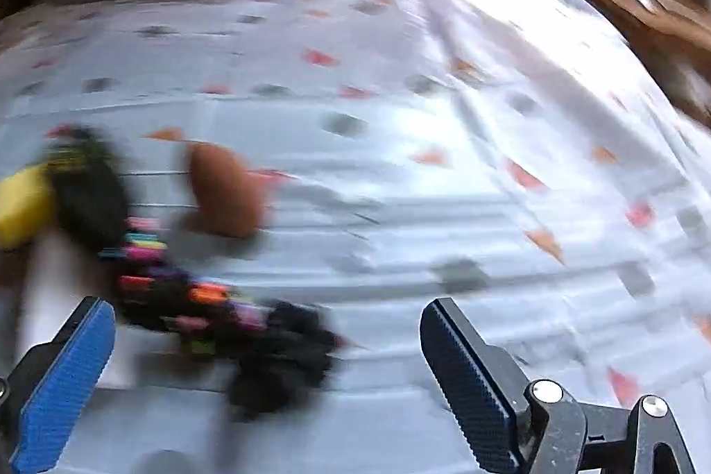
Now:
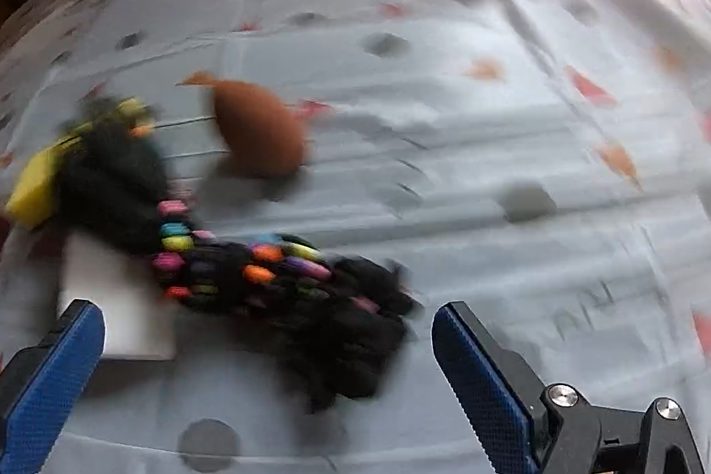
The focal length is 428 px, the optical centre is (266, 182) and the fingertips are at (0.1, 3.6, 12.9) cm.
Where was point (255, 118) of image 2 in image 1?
[222, 178]
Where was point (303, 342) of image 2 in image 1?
[259, 381]
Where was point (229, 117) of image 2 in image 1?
[198, 174]
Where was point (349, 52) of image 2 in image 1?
[310, 128]
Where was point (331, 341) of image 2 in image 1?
[286, 381]
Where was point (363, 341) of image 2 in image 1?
[315, 383]
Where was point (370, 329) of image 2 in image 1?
[321, 371]
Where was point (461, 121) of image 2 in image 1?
[407, 201]
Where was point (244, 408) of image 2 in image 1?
[200, 440]
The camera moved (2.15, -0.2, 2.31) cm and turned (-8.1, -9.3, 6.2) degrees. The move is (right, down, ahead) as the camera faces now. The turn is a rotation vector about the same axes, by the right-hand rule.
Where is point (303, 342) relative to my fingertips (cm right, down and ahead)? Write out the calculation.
Match in image 1: (259, 381)
Lens distortion: large, but it has little effect on this depth
Without the rotation = (259, 381) rotated by (8.1, 9.3, -6.2) degrees = (345, 310)
Shift in x = 345 − 303 = 42 px
Pixels from centre = 345 − 266 = 79 px
Depth = (focal length × move right − pixels from centre × move ahead) / shift = (428 × 2.15 − 79 × 2.31) / 42 = (920.2 − 182.49) / 42 = 737.71 / 42 = 17.6 cm
Right of the camera ≈ 1.6 cm
Down from the camera ≈ 7.0 cm
From the fingertips = (right, down, depth) − fingertips = (1.6, 7.0, 17.6) − (0.1, 3.6, 12.9) = (1.5, 3.4, 4.7) cm
Between the fingers? no
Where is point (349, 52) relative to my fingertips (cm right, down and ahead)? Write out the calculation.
Match in image 1: (310, 128)
Lens distortion: too large to triangulate
Estimated depth ≈ 31.3 cm
Right of the camera ≈ 6.4 cm
Down from the camera ≈ -10.0 cm
From the fingertips = (right, down, depth) − fingertips = (6.4, -10.0, 31.3) − (0.1, 3.6, 12.9) = (6.3, -13.6, 18.4) cm
Between the fingers? no
